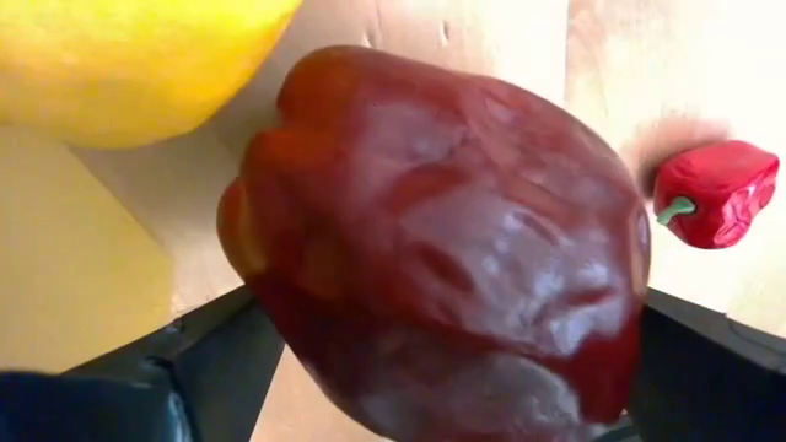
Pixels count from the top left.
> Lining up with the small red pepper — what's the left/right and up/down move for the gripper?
Right by 8.8 centimeters and up by 2.2 centimeters.
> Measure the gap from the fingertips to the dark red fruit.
4.9 centimeters.
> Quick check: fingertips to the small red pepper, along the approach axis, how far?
2.2 centimeters.
